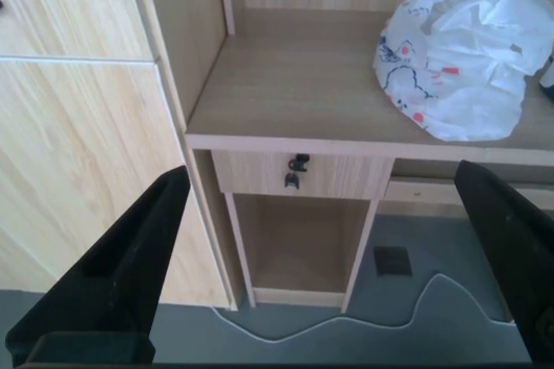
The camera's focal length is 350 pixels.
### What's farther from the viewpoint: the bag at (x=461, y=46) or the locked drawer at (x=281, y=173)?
locked drawer

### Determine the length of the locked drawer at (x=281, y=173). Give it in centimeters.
27.2

